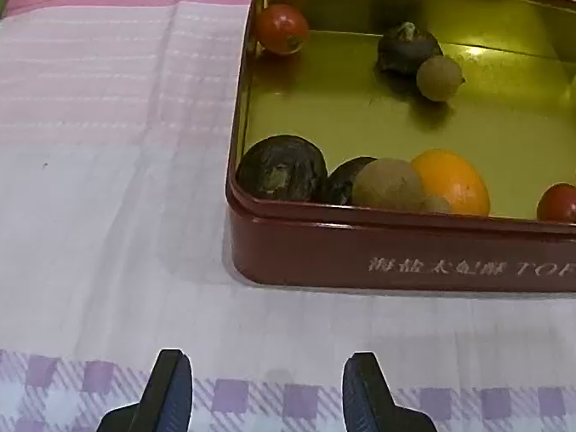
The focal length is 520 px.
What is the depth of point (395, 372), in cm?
18.9
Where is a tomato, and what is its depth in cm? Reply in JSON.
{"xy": [281, 28], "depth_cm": 27.4}
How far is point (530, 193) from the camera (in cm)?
23.8
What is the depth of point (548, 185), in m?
0.241
